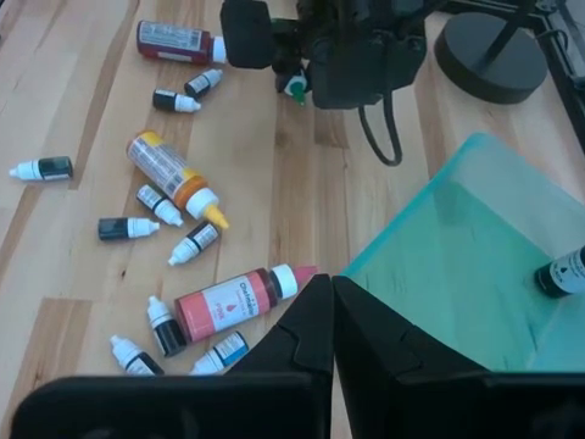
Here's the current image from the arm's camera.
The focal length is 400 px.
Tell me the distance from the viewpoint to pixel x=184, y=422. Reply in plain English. Around 36 mm.
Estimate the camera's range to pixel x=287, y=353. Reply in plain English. 64 mm.
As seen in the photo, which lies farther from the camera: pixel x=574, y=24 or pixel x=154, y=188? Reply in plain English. Pixel x=574, y=24 is more distant.
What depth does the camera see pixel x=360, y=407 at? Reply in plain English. It's about 76 mm away.
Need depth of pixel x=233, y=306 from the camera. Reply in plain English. 304 mm.
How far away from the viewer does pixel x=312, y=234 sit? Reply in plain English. Pixel x=312, y=234 sits about 383 mm away.
